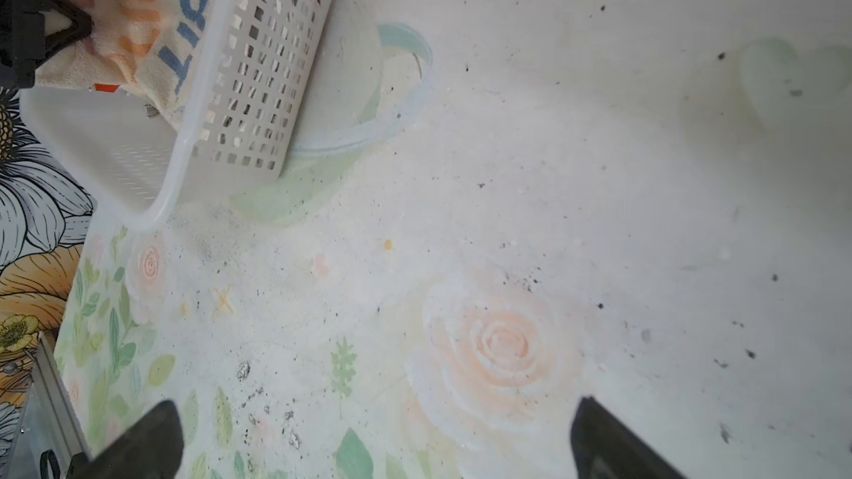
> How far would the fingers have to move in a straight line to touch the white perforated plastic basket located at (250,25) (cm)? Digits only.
20.4
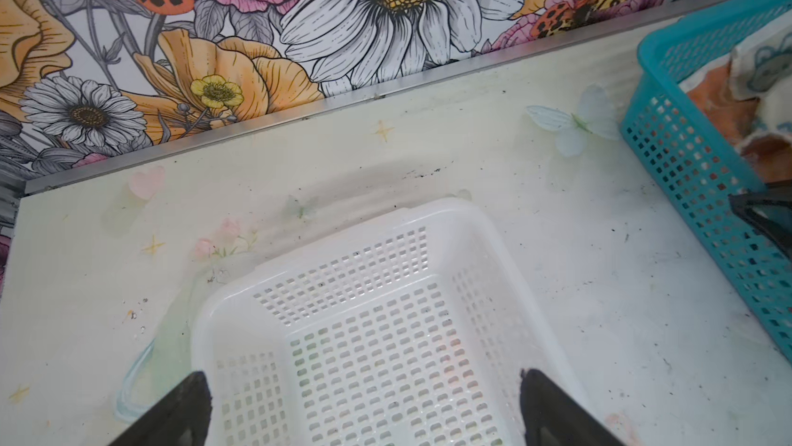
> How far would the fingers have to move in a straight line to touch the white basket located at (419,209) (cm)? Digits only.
19.7
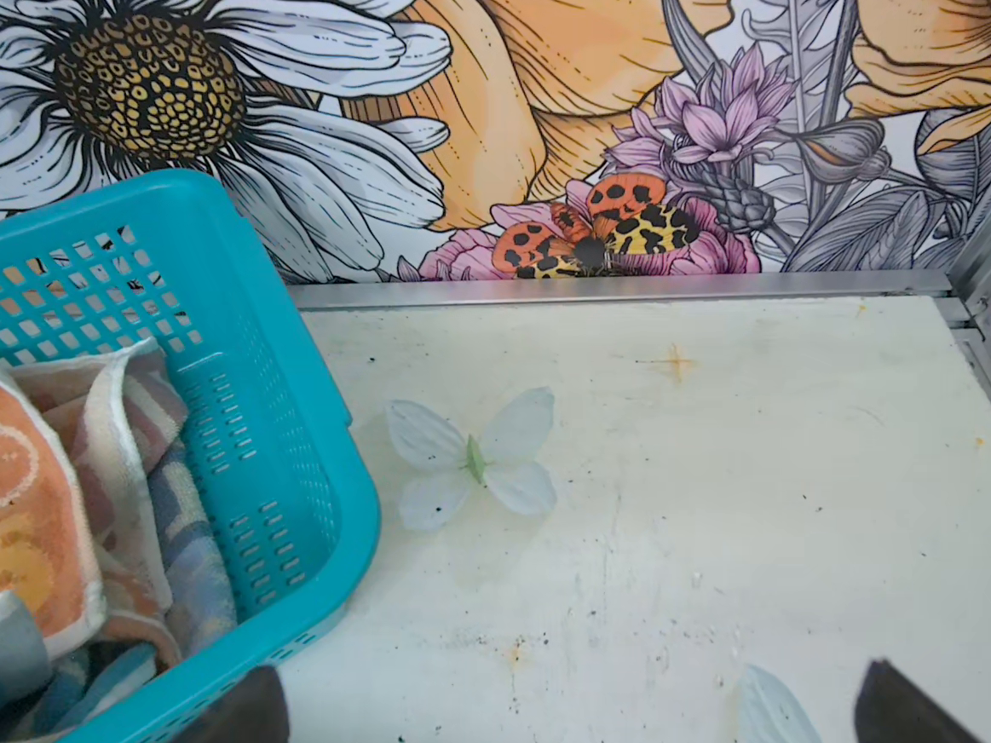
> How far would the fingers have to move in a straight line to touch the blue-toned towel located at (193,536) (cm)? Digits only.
29.0
